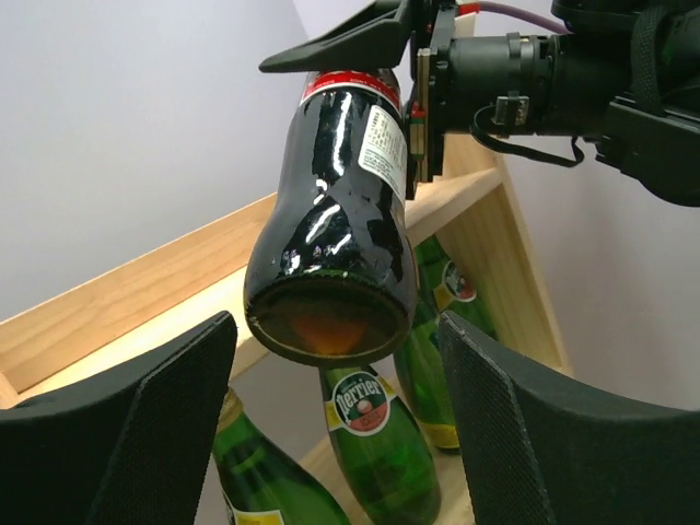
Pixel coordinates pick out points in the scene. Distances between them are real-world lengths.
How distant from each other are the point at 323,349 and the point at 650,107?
18.7 centimetres

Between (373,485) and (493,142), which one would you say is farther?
(373,485)

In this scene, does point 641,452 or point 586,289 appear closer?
point 641,452

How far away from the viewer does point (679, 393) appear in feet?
1.648

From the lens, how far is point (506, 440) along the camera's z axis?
0.086 m

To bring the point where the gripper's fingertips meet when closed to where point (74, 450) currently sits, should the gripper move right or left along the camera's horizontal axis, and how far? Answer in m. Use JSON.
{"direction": "left", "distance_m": 0.036}

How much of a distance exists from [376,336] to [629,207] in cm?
42.2

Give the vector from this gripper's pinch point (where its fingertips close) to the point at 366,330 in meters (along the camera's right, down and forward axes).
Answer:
(0.011, 0.003, 0.001)

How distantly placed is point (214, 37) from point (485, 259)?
1.367ft

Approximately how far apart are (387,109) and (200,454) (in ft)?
0.561

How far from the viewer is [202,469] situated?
0.388 ft

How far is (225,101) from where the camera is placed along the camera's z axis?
523mm

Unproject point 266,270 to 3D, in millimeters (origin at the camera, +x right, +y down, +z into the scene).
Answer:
(-30, 1, 148)

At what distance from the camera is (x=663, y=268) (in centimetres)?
45.6

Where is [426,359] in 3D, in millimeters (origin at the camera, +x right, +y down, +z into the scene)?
(61, 77, 358)

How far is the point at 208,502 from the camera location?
1.381 feet

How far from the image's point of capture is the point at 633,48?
199 mm

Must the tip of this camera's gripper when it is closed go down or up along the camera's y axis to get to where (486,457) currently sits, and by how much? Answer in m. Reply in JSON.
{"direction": "down", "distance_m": 0.025}

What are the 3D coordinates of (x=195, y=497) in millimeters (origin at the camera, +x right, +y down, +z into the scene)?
(-42, 61, 113)

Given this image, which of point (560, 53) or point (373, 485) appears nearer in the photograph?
point (560, 53)

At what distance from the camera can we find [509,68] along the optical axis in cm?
23.7

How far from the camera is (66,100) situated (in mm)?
414

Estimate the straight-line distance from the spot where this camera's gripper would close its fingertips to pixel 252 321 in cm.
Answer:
3.0

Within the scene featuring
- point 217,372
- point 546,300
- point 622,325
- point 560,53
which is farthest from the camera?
point 622,325

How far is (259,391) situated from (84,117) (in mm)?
343

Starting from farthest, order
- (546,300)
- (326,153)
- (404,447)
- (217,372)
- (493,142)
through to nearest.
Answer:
(546,300) → (404,447) → (493,142) → (326,153) → (217,372)
